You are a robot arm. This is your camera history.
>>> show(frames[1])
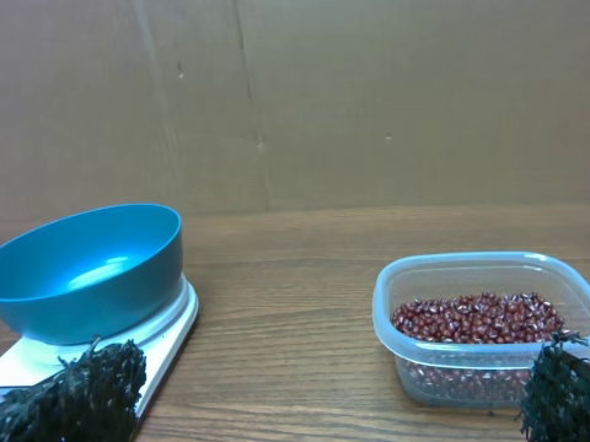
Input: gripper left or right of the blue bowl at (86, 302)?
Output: right
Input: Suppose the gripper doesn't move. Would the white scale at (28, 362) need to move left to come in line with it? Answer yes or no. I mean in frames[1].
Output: no
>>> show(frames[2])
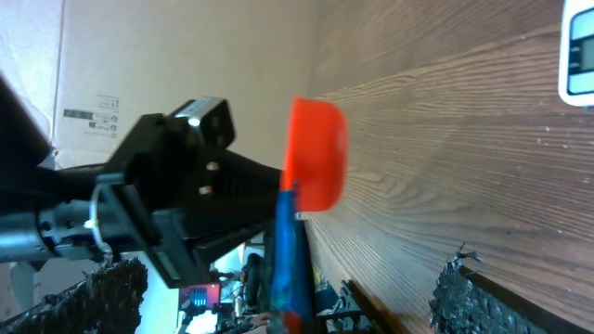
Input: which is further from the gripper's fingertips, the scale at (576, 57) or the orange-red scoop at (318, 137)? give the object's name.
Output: the scale
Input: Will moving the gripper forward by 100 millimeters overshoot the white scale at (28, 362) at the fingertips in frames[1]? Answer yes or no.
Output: no
